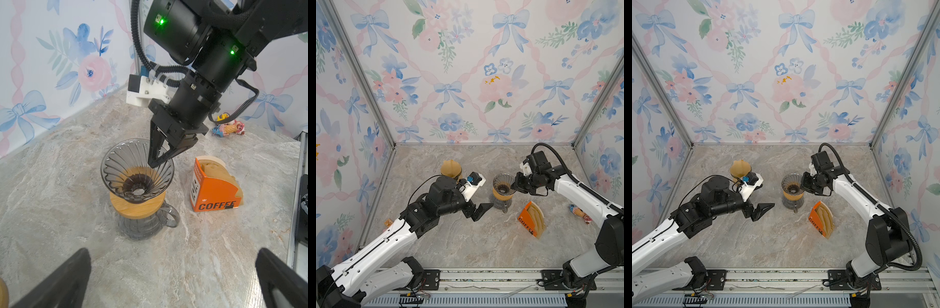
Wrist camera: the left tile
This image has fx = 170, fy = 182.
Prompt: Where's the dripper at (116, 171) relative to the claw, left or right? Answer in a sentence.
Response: That's left.

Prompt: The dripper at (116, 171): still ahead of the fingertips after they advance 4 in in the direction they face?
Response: Yes

